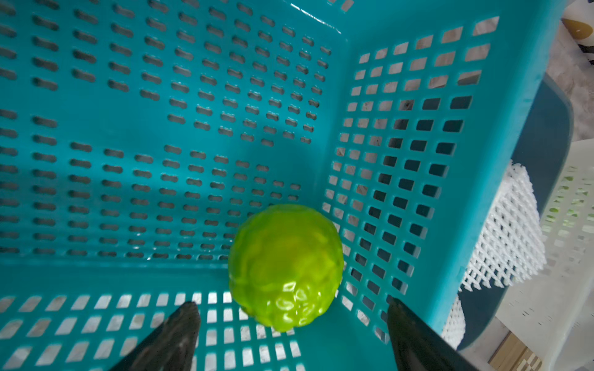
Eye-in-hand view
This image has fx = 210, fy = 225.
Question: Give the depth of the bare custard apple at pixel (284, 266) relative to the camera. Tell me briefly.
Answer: About 10.8 cm from the camera.

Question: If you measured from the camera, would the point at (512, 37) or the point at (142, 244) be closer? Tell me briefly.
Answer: That would be the point at (512, 37).

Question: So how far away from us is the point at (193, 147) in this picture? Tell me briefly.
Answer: 13.9 cm from the camera.

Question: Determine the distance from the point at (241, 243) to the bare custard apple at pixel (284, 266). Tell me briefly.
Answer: Just about 3.0 cm.

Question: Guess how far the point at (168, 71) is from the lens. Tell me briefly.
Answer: 12.5 cm from the camera.

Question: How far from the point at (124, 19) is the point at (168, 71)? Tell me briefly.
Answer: Looks like 2.8 cm.

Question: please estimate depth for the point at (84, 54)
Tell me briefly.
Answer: I'd say 11.1 cm.

